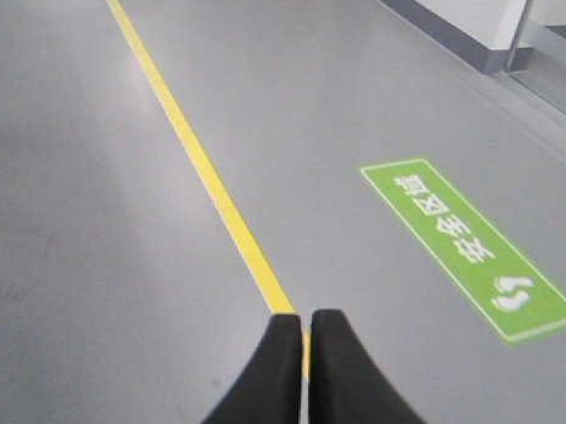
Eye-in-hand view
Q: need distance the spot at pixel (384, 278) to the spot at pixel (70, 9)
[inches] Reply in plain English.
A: The distance from the spot at pixel (384, 278) to the spot at pixel (70, 9) is 77.0in.
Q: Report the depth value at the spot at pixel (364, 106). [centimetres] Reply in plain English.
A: The spot at pixel (364, 106) sits 232.9cm from the camera.
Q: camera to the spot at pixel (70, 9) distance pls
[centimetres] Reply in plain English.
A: The distance between the lens and the spot at pixel (70, 9) is 269.8cm.
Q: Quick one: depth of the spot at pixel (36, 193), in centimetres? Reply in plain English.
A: The estimated depth of the spot at pixel (36, 193) from the camera is 167.8cm.
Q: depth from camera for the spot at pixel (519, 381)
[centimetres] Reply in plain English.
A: The spot at pixel (519, 381) lies at roughly 135.6cm from the camera.
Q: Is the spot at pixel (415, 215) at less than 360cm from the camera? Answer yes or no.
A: Yes.
